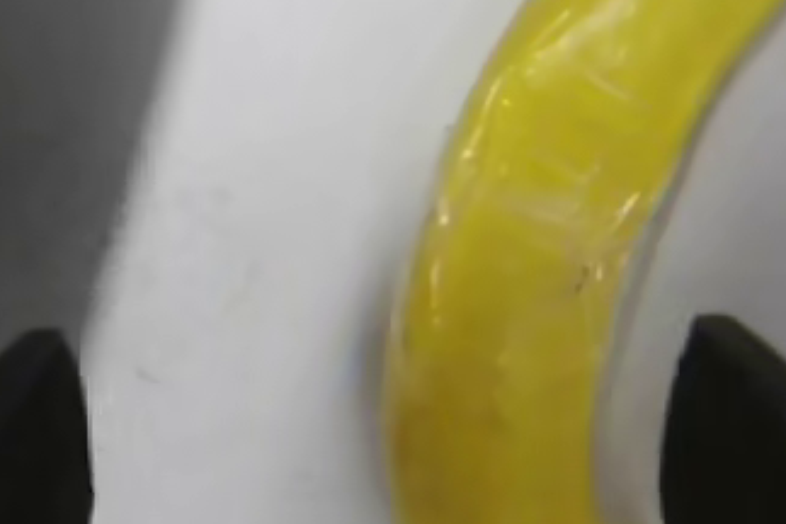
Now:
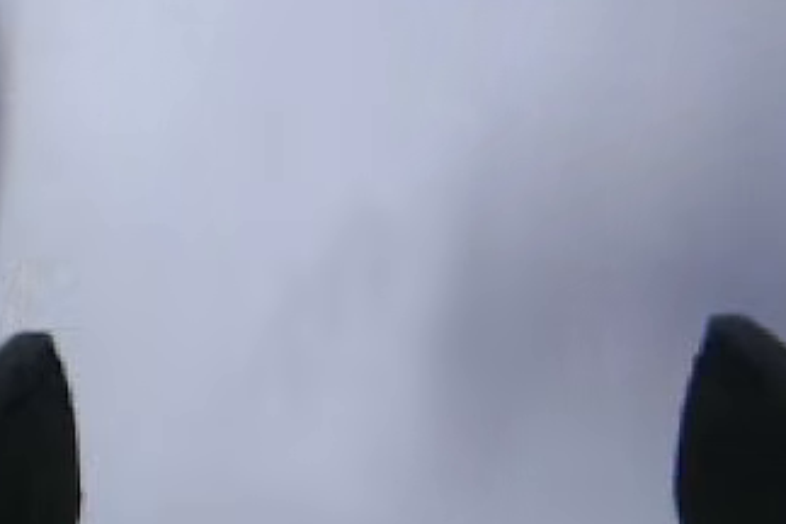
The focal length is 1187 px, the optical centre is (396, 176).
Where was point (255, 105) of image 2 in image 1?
out of view
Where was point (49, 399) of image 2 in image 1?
on the gripper
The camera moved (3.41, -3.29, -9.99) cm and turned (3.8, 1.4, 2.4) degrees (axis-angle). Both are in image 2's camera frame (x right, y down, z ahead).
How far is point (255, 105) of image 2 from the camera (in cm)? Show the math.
In image 1: out of view, so can't triangulate
Depth ≈ 29.6 cm
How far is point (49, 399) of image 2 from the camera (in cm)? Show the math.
In image 1: it moves with the camera, so can't triangulate
Depth ≈ 11.1 cm
